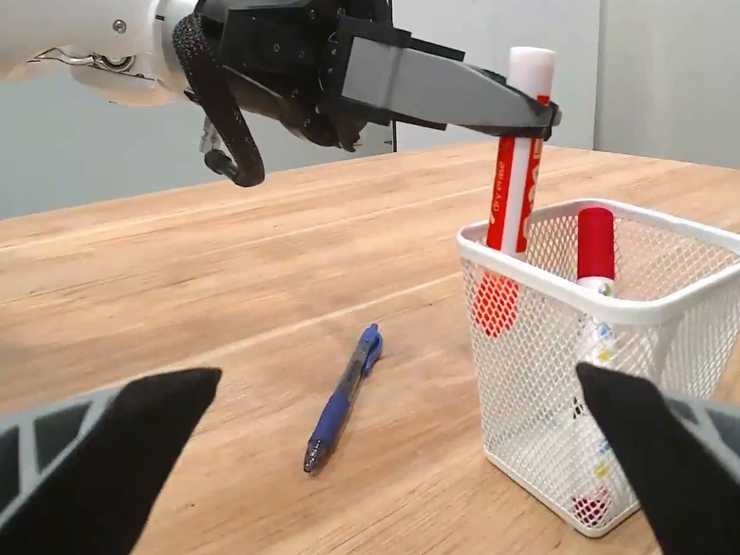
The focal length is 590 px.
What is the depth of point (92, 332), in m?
0.403
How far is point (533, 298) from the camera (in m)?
0.207
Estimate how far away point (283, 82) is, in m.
0.242
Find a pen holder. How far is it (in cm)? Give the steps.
Location: (674, 254)
Edges: (520, 484), (628, 205)
Size in the image = √((628 − 520)² + (484 − 205)²) = 299 px
Actual size ≈ 13.6 cm
Distance from the camera = focal length × actual size ÷ size in the image = 590 × 13.6 ÷ 299 = 26.8 cm
